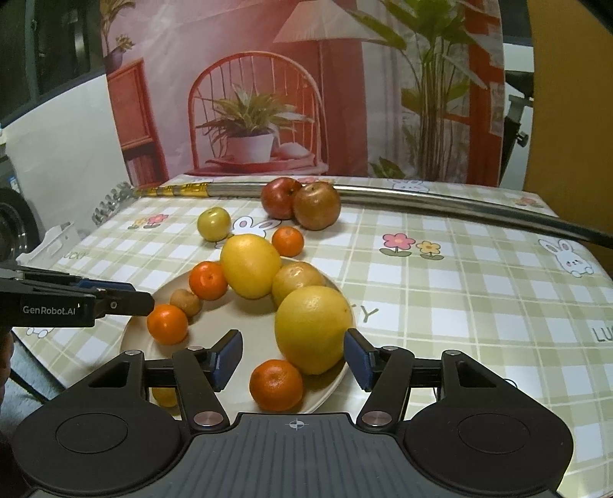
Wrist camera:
depth of the spot at pixel (263,141):
30 inches
3D dist the spot at pixel (413,84) to the spot at pixel (122,228):
29 inches
the spot at pixel (387,54) camera distance:
21 inches
Euclidean distance the spot at pixel (77,231) to the spot at pixel (263,141):
47 inches
additional distance the spot at pixel (77,231) beyond the spot at pixel (189,281):
38 inches
